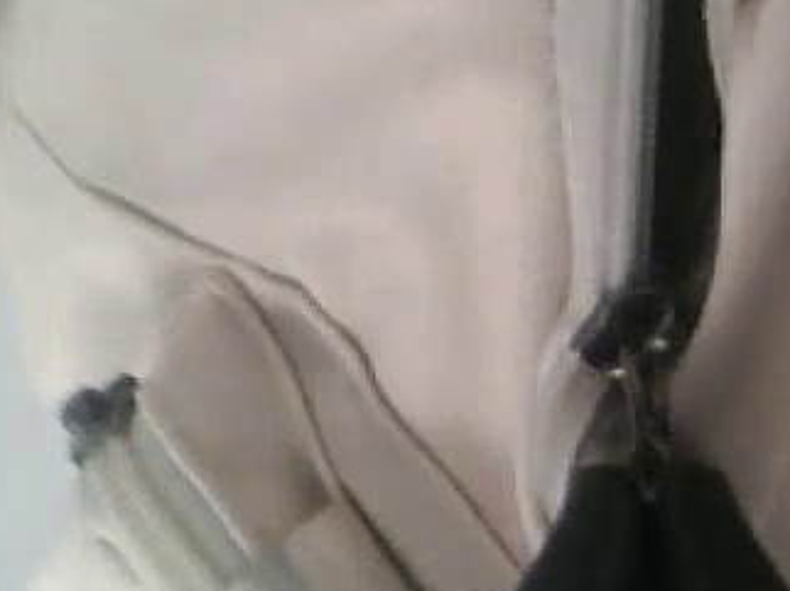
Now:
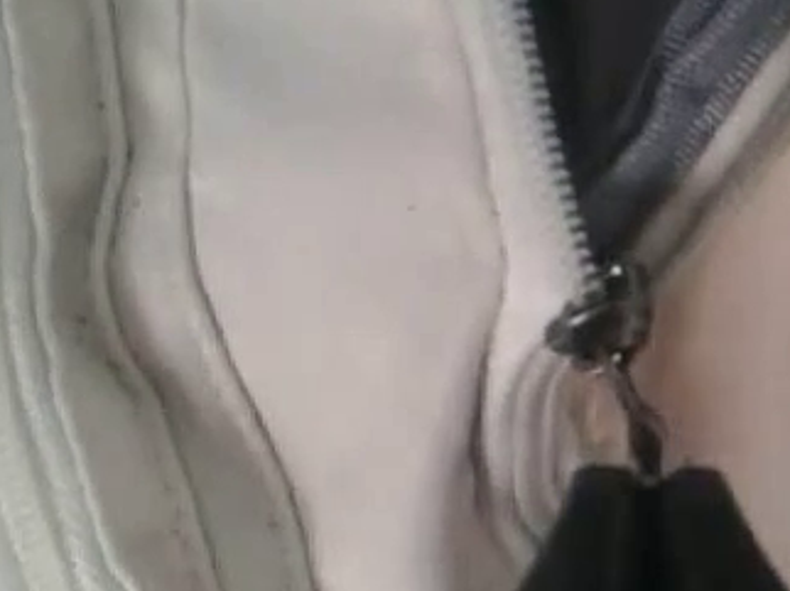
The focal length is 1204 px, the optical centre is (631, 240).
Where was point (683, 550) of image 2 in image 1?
on the gripper
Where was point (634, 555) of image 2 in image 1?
on the gripper
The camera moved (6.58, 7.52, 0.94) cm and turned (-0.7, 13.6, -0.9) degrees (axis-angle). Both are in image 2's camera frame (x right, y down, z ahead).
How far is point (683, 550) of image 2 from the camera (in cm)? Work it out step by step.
Same point in image 1: it moves with the camera, so can't triangulate
Depth ≈ 9.8 cm
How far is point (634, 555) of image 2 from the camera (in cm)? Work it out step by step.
Same point in image 1: it moves with the camera, so can't triangulate
Depth ≈ 9.9 cm
